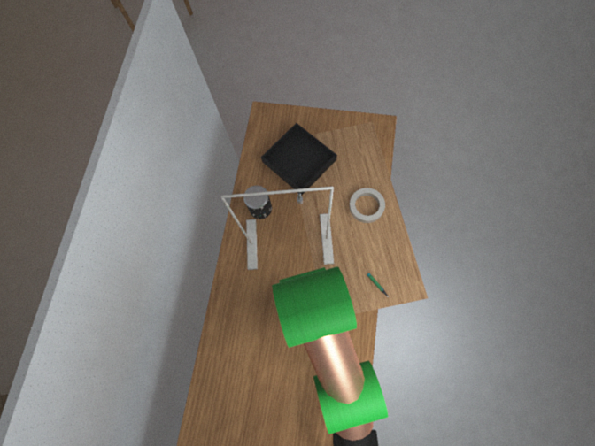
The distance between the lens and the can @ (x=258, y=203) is 1.1 m.
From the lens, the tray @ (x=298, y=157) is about 1.3 m away.
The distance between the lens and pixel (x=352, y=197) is 1.2 m.
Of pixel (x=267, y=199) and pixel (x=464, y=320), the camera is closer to pixel (x=267, y=199).
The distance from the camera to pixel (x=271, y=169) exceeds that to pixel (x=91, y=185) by 0.5 m.
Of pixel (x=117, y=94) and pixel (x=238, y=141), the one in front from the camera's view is pixel (x=117, y=94).
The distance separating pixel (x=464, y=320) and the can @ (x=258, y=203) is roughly 1.3 m.
